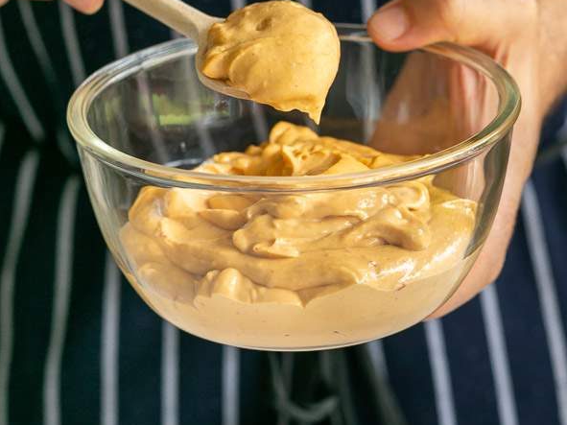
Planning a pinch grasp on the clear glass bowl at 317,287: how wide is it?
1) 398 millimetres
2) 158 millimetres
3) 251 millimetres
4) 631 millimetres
2) 158 millimetres
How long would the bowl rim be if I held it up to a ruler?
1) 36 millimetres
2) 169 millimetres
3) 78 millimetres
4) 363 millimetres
2) 169 millimetres
